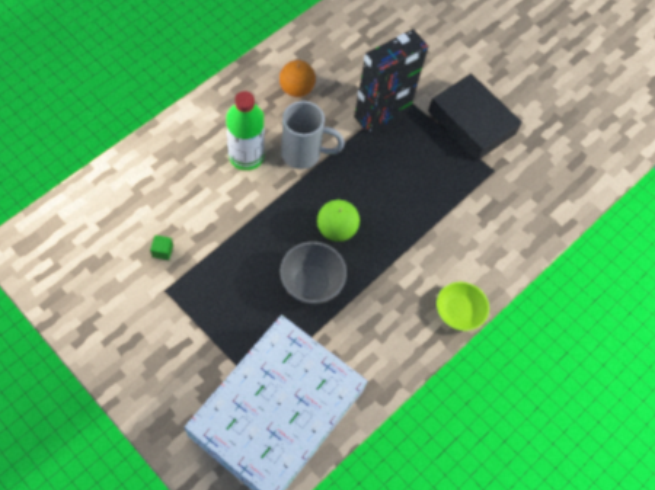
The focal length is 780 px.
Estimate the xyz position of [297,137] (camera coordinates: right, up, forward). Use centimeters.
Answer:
(-4.7, 16.8, 122.8)

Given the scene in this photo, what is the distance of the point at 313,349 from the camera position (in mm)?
1114

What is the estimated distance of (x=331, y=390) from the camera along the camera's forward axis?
42.90 inches

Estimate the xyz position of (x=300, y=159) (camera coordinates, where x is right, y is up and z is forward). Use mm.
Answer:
(-44, 140, 1283)

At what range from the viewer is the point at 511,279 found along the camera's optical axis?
1.252m

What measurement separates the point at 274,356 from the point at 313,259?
191mm

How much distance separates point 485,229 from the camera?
1289 mm

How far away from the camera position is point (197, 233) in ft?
4.089

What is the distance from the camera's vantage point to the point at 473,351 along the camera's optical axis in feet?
6.158

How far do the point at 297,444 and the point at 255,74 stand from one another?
2.202 feet

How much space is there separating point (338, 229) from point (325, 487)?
75.0 cm

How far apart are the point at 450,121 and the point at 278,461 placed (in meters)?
0.642

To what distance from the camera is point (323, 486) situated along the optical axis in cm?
171.0

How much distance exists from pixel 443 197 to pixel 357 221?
0.171 m

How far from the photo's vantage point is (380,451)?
175.4 centimetres

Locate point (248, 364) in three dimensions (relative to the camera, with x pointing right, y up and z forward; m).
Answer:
(-0.112, -0.169, 1.097)

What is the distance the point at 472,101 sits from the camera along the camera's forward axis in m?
1.350
